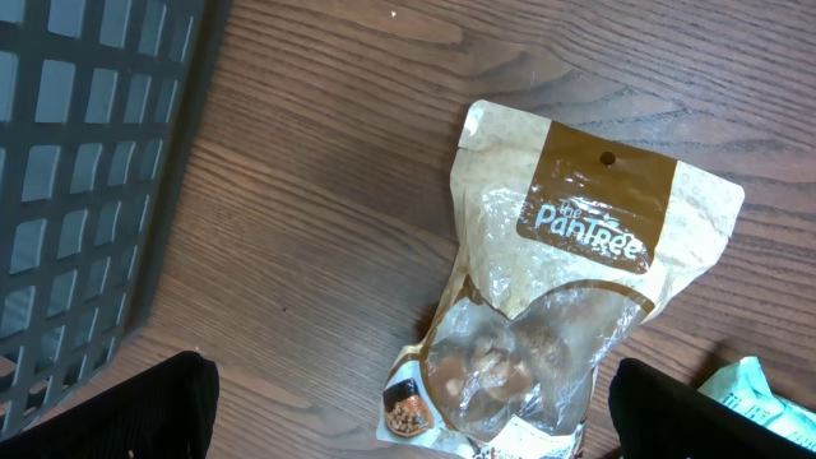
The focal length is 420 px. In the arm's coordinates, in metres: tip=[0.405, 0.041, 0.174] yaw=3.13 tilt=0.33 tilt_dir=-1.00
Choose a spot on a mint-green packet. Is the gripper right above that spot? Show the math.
Mint-green packet: at (737, 388)
Going straight down, the gripper lands at: (457, 242)
Error right in the picture ≈ 0.156 m
Error up in the picture ≈ -0.072 m
Picture right, in the arm's axes = (cos(yaw), sin(yaw)) = (cos(3.13), sin(3.13)) = (-1.000, 0.012)
Picture up, in the arm's axes = (-sin(yaw), cos(yaw)) = (-0.012, -1.000)
Move = error right × picture right + error up × picture up = 0.156 × (-1.000, 0.012) + (-0.072) × (-0.012, -1.000) = (-0.155, 0.074) m
Goal = tip + move = (0.405, 0.041) + (-0.155, 0.074) = (0.250, 0.115) m
Length of the move = √((-0.155)² + 0.074²) = 0.172 m
Lined up (within 0.02 m)? 0.172 ≥ 0.02, so no
